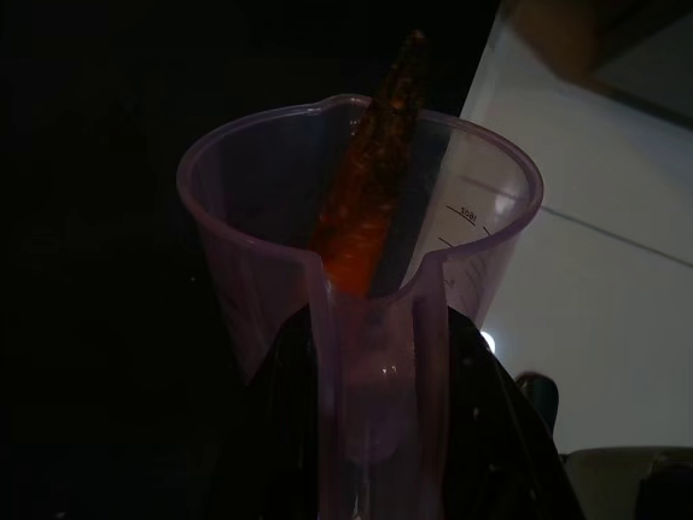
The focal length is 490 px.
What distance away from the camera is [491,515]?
0.068m

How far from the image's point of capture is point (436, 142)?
16.9 cm

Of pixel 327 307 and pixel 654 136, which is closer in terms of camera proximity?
pixel 327 307

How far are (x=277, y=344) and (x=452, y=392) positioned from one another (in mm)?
29

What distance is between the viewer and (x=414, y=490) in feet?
0.273

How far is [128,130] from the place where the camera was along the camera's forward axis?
490mm

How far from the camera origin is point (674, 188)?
32.45 inches

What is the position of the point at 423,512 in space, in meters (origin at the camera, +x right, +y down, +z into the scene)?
(0.013, 0.043, 0.083)

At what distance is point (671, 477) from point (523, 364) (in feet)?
1.215

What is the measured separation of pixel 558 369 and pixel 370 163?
0.647 metres

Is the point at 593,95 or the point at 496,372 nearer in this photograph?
the point at 496,372

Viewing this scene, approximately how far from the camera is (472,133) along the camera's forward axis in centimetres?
16.3

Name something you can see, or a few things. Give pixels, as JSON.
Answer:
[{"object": "clear purple measuring cup", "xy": [365, 284]}]

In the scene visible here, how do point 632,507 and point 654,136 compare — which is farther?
point 654,136

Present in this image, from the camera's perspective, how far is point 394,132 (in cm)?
15.7

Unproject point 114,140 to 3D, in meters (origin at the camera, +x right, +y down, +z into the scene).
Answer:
(-0.232, -0.120, 0.488)

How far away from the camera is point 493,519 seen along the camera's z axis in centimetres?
6.8
